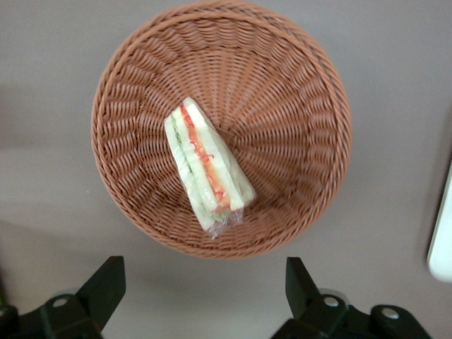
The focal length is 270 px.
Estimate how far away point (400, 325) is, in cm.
8.9
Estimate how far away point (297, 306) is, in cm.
12.2
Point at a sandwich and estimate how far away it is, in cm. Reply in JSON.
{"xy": [206, 166], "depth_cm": 27.6}
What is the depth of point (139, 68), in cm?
30.9
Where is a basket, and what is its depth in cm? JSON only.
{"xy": [282, 92], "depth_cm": 32.7}
